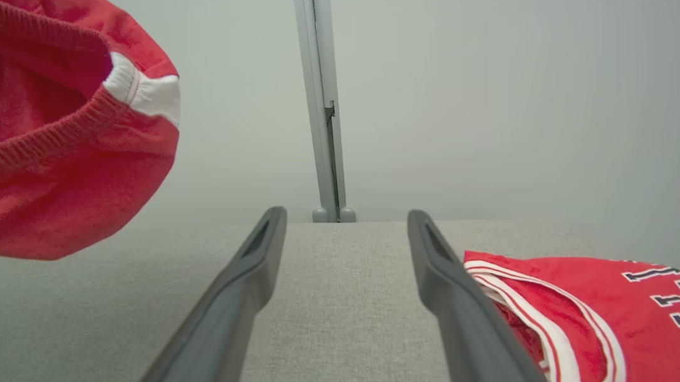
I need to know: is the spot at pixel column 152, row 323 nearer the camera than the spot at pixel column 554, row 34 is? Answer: yep
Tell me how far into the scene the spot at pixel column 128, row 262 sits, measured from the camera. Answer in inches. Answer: 16.2
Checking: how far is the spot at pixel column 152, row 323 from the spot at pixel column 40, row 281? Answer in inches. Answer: 8.7
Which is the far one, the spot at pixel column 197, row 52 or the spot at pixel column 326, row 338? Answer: spot at pixel column 197, row 52
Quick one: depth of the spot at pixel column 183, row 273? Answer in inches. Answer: 14.7
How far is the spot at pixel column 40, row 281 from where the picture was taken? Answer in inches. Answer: 15.4
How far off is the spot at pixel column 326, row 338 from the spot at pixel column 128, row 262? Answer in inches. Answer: 12.1
